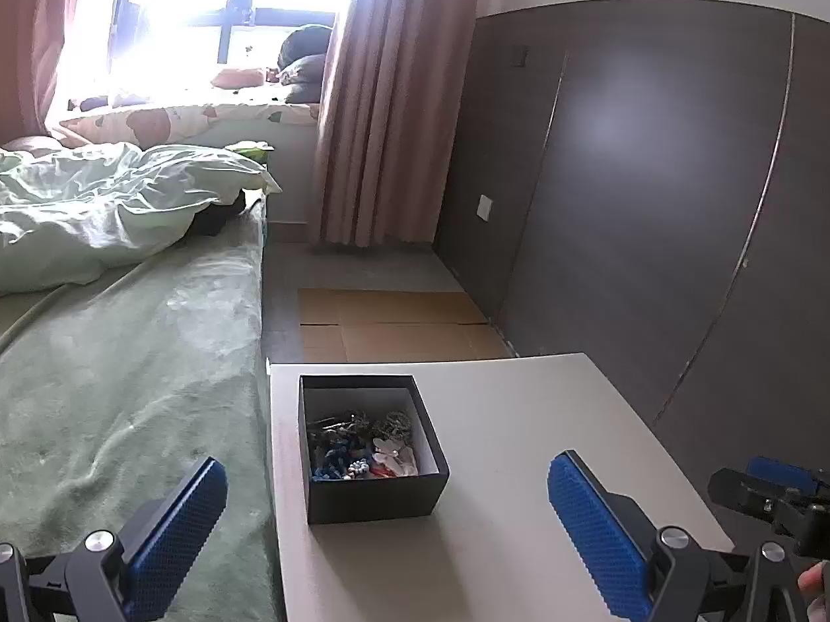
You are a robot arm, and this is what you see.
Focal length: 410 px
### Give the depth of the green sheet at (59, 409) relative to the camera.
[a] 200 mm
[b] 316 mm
b

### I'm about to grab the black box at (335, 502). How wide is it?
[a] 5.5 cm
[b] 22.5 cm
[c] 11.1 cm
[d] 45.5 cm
c

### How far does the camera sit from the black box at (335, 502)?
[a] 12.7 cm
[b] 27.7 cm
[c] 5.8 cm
b

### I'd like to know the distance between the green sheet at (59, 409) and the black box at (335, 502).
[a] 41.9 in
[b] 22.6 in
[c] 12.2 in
c

